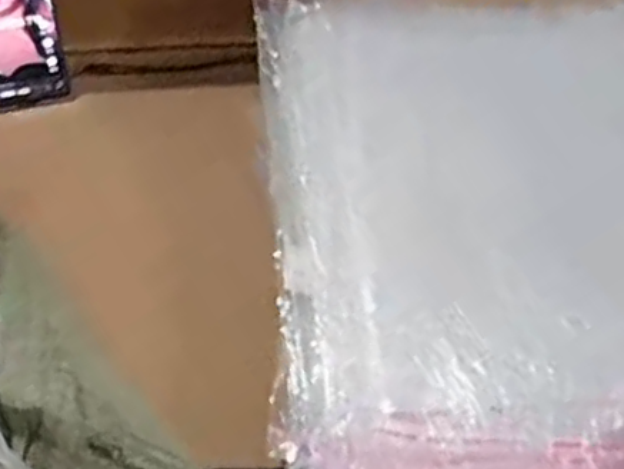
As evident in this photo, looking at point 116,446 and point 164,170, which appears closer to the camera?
point 116,446

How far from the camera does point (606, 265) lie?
0.560 metres

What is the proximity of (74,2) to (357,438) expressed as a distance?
53.9 centimetres

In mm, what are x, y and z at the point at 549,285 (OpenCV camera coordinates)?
(142, 32, 548)

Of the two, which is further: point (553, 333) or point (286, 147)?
point (286, 147)

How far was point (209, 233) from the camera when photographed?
62.6cm

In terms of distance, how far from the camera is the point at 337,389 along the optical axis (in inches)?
19.20

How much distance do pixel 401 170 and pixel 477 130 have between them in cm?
6.6

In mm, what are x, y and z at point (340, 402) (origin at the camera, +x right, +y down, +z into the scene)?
(14, 94, 483)

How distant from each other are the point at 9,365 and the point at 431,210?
0.918 ft

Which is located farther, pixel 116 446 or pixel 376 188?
pixel 376 188

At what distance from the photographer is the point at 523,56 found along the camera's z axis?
0.649 m

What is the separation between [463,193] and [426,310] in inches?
3.64

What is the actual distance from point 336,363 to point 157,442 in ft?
0.367

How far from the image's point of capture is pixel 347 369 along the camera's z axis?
49.5cm

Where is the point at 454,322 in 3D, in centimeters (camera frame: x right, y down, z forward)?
(8.3, 5.3, 52.7)

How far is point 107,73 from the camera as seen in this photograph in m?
0.742

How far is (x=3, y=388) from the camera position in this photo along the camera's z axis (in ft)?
1.565

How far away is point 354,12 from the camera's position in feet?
2.266

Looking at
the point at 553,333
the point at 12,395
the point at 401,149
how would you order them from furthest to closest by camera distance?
1. the point at 401,149
2. the point at 553,333
3. the point at 12,395

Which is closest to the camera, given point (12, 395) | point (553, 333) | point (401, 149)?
point (12, 395)

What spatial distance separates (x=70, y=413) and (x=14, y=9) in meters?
0.353

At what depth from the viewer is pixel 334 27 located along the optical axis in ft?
2.198
